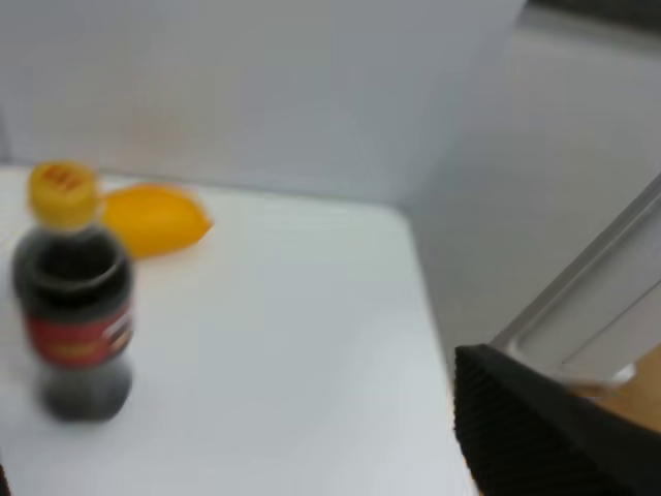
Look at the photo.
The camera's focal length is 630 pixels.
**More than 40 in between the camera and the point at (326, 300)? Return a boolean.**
false

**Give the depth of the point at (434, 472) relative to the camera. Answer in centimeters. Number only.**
44.6

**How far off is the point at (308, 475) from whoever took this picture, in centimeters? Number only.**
42.1

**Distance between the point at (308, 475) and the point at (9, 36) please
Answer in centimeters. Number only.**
38.2

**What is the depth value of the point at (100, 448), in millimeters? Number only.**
396

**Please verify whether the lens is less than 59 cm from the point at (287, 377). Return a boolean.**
true

